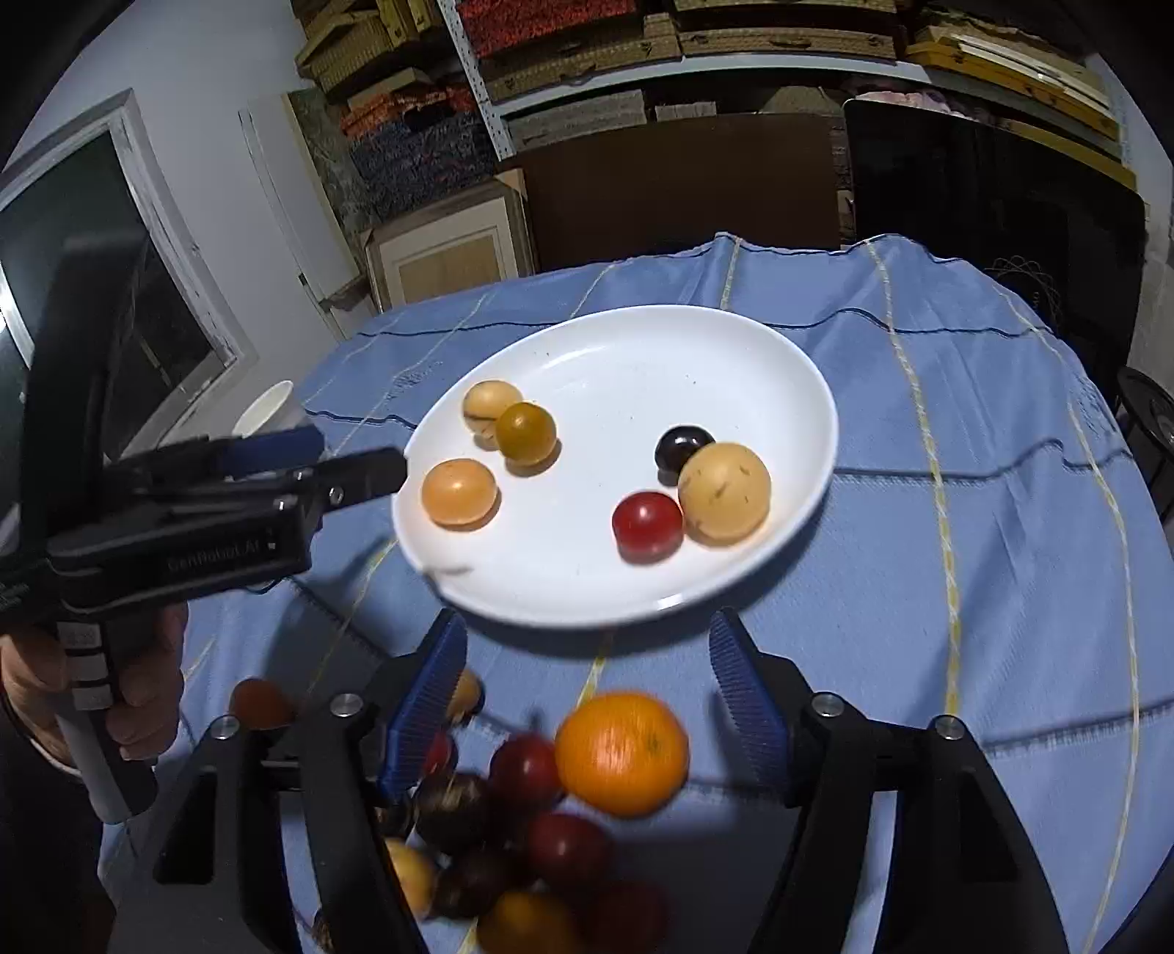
[request] Camera directions only: what left/right, up/down and forward/back move takes the red tomato seen at column 646, row 521 to the white plate seen at column 621, row 376?
[reply] Left: 0.2 cm, up: 9.8 cm, forward: 11.9 cm.
[request] The red tomato seen at column 646, row 521 is fixed in place; which horizontal direction should the dark wrinkled fruit seen at column 450, row 803 be shifted to reach it?
[reply] Right.
[request] Tell me whether the tan round fruit seen at column 723, row 488 needs to go down or up in the image to reach the dark wrinkled fruit seen at column 450, row 803.
[reply] Down.
[request] From the camera's view, to reach the tan round fruit seen at column 723, row 488, which way must the dark wrinkled fruit seen at column 450, row 803 travel horizontally?
[reply] Right.
[request] I'm curious, is the red tomato seen at column 646, row 521 narrower than 1.6 cm?
[reply] No.
[request] In comparison to the white plate seen at column 621, row 376, how is the tan round fruit seen at column 723, row 488 placed relative to the camera: farther or closer?
[reply] Closer.
[request] The dark wrinkled fruit seen at column 450, row 803 is the target. Does the white plate seen at column 621, row 376 need to go farther from the camera or closer to it to reach it? Answer with one word.
[reply] Closer.
